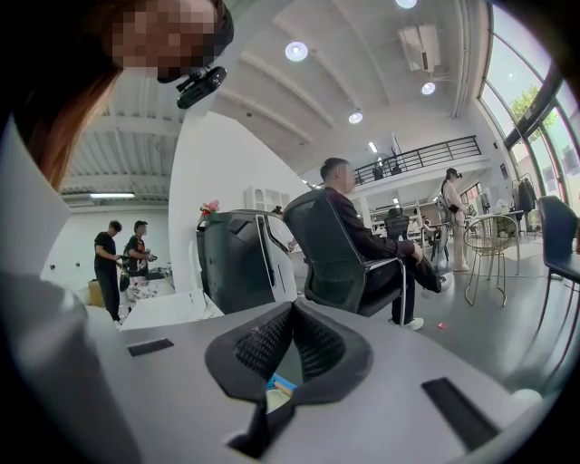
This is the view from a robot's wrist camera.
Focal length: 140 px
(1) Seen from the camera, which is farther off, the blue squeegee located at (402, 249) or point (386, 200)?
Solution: This image doesn't seem to have a blue squeegee in it.
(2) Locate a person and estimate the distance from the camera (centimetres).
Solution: (360, 227), 58 centimetres
